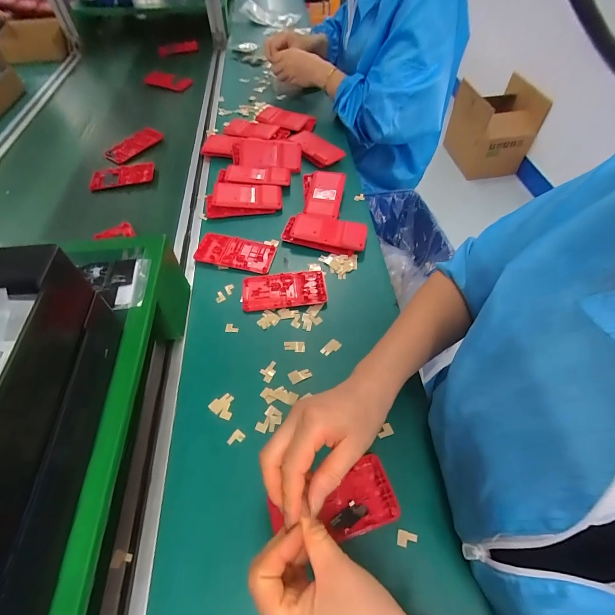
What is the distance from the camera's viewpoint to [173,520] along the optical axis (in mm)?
597

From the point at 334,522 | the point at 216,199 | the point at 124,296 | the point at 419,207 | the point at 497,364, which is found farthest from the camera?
the point at 419,207

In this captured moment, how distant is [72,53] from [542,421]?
4.776ft

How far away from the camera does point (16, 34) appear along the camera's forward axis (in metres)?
1.010

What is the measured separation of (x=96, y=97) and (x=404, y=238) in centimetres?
104.4

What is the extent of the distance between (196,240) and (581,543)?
564 mm

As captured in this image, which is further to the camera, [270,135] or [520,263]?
[270,135]

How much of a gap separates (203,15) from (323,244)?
3.352ft

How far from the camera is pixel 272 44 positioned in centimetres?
83.1

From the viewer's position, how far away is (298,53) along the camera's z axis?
0.735 m

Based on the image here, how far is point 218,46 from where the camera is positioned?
1056 mm

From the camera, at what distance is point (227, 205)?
0.568 m

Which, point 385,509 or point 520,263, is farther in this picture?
point 385,509

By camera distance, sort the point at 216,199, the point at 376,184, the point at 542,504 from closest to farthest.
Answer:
the point at 542,504
the point at 216,199
the point at 376,184

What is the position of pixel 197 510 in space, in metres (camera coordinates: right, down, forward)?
(-0.212, 0.392, 0.634)

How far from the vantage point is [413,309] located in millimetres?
369

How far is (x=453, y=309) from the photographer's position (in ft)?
1.166

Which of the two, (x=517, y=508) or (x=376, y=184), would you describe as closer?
(x=517, y=508)

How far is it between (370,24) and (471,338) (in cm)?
74.5

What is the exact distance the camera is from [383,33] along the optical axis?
2.171ft

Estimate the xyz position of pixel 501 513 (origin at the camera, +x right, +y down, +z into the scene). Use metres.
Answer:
(0.137, 0.146, 0.232)

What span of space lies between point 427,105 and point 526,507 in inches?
29.36

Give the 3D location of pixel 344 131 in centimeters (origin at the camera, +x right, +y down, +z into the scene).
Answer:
(8.8, -42.1, 78.4)
